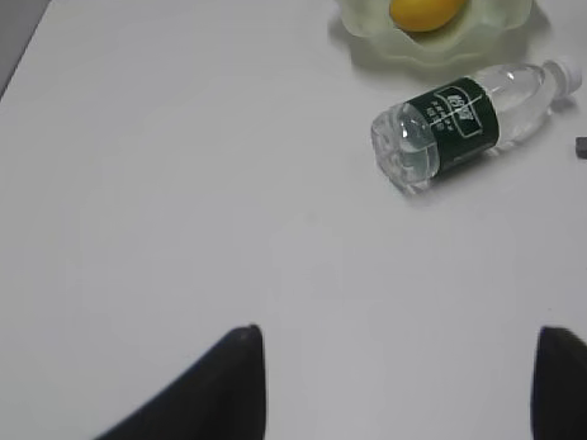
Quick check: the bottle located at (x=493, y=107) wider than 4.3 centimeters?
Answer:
Yes
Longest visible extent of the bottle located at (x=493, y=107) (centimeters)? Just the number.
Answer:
18.2
